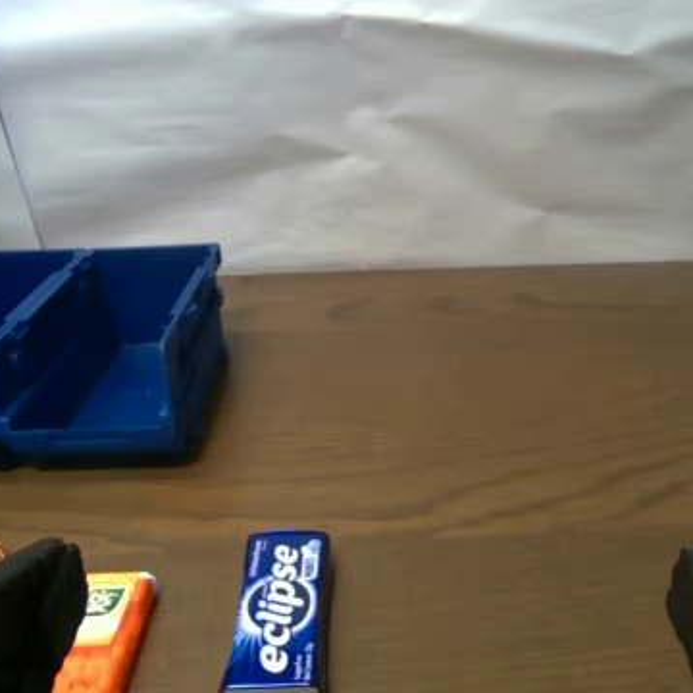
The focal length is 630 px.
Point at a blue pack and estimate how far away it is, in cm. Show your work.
Pixel: (278, 661)
Opposite edges: (239, 608), (327, 613)
Apparent size = √((327 - 239)² + (613 - 608)²) = 88 px
Real size ≈ 3.7 cm
Depth = focal length × real size / apparent size = 630 × 3.7 / 88 = 26.5 cm
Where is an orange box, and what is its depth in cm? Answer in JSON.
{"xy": [99, 667], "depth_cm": 25.0}
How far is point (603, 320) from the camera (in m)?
0.53
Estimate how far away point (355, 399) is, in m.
0.44
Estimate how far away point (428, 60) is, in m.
0.53
